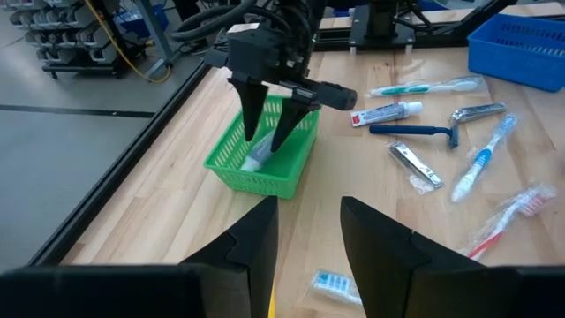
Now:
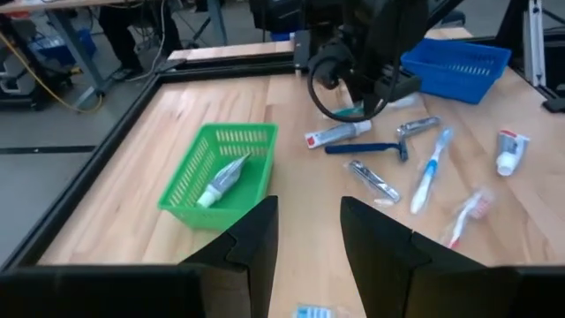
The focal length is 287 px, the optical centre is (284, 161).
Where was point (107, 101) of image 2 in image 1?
[174, 72]
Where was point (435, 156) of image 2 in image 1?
[491, 145]
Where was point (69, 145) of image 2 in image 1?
[140, 111]
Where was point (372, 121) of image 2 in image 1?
[424, 103]
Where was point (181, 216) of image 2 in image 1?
[223, 177]
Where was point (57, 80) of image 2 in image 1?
[134, 52]
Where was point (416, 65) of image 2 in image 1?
[485, 45]
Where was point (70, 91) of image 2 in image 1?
[144, 62]
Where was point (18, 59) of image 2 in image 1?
[104, 31]
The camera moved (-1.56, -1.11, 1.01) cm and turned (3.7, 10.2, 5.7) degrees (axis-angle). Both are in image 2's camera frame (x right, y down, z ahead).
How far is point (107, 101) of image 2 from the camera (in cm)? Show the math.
Match in image 1: (174, 72)
Lens distortion: small
Without the rotation = (174, 72) rotated by (-3.7, -10.2, -5.7) degrees = (105, 99)
Shift in x = 105 - 107 = -2 px, too small to triangulate
Depth: about 244.2 cm
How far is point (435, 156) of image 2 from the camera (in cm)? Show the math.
Match in image 1: (491, 145)
Lens distortion: small
Without the rotation = (491, 145) rotated by (-3.7, -10.2, -5.7) degrees = (420, 148)
Shift in x = 420 - 435 = -15 px
Pixels from centre = 420 - 284 = 136 px
Depth = (focal length * move right - pixels from centre * move ahead) / shift = (287 * (-1.56) - 136 * 1.01) / (-15) = (-447.72 - 137.36) / (-15) = -585.08 / (-15) = 39.0 cm
